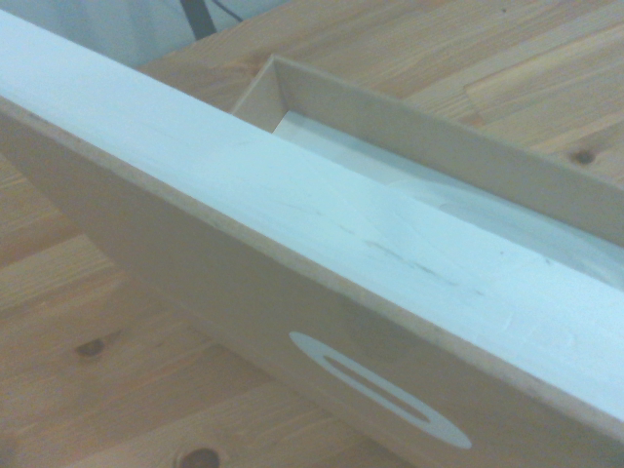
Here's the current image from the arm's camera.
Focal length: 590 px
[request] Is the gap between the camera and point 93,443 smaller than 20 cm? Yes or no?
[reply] no
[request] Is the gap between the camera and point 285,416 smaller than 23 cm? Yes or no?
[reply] no
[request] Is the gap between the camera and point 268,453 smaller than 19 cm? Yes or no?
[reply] no
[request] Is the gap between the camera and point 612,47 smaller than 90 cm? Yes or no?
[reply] yes
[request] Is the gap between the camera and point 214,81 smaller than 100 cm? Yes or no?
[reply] yes
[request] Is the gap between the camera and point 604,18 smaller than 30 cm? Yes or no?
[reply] no
